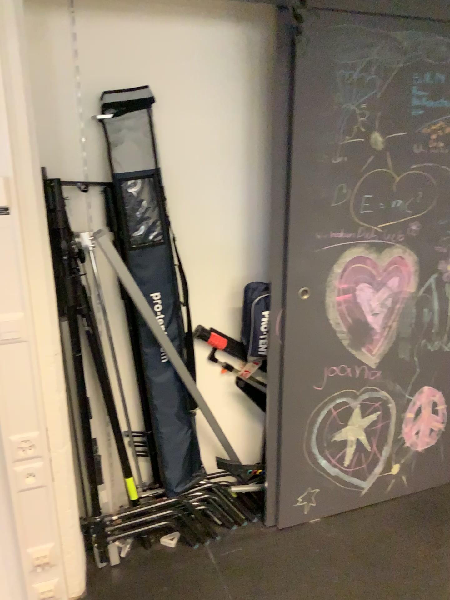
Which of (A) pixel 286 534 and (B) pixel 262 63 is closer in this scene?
(B) pixel 262 63

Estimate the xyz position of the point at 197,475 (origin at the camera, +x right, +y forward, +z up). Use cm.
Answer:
(-12, 214, -79)

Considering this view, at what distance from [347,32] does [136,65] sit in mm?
728

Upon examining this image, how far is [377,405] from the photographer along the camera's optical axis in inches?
84.9

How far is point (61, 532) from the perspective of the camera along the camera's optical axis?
1689 mm

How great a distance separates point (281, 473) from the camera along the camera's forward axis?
210 cm

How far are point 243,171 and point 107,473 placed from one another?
4.46 feet

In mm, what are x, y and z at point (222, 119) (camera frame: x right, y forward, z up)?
(-5, 1904, 666)

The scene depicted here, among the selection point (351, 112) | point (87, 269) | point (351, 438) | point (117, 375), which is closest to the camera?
point (351, 112)

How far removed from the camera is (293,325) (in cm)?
191

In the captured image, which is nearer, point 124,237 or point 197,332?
point 124,237

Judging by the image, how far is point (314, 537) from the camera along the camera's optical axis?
2102 millimetres

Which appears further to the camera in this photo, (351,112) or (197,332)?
(197,332)

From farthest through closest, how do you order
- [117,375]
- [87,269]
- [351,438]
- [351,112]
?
1. [351,438]
2. [117,375]
3. [87,269]
4. [351,112]

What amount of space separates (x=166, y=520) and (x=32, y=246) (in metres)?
1.30

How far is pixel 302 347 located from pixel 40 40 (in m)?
1.42

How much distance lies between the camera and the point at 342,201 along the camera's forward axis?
183cm

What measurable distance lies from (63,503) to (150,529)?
1.71ft

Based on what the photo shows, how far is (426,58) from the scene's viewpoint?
1.79 meters

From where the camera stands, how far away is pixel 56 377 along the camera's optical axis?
5.24ft

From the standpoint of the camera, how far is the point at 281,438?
205 cm

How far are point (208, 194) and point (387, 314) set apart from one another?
0.87m

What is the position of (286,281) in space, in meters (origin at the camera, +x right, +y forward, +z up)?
(0.23, 1.85, 0.05)
